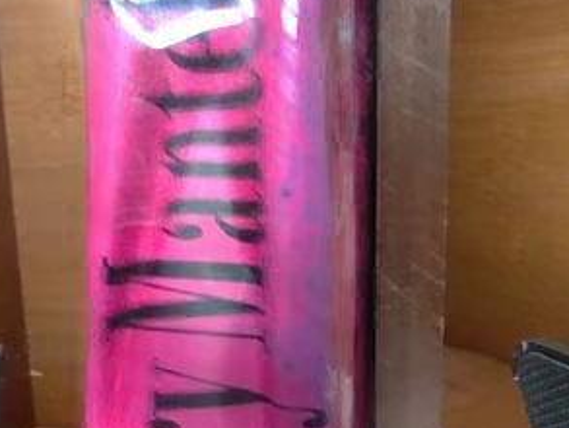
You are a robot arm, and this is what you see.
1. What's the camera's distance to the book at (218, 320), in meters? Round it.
0.08 m
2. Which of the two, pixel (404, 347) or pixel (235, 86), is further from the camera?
pixel (404, 347)
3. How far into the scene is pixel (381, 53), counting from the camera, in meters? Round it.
0.10 m
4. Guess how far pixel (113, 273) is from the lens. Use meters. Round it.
0.08 m
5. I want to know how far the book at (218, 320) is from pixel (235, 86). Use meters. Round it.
0.02 m
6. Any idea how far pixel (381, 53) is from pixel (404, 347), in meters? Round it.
0.04 m
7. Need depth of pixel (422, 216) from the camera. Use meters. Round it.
0.11 m
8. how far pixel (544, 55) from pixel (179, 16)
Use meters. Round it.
0.23 m
